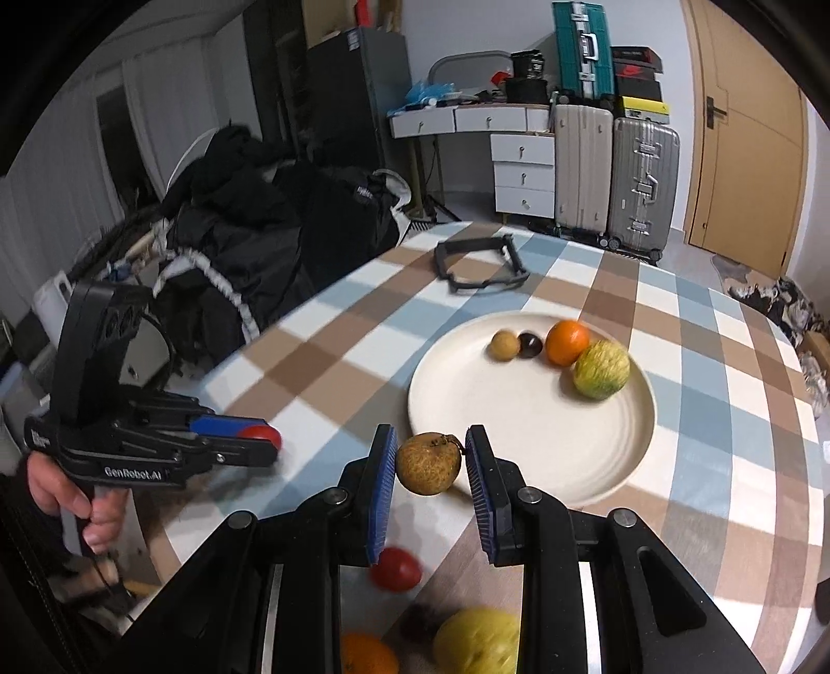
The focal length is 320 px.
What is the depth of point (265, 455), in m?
0.198
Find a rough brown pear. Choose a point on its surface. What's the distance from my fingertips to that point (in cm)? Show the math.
Where the fingertips would meet: pixel (432, 446), depth: about 12.9 cm
Rough brown pear: pixel (428, 463), depth: about 10.9 cm
Forward = object depth - fingertip depth = 10.9 - 12.9 = -2.0 cm
Right of the fingertips: about -0.2 cm
Down from the fingertips: about 0.0 cm
Straight-line distance = sqrt(forward^2 + right^2 + down^2) = sqrt((-2.0)^2 + (-0.2)^2 + 0.0^2) = 2.0 cm
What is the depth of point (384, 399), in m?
0.278
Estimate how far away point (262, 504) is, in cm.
20.7
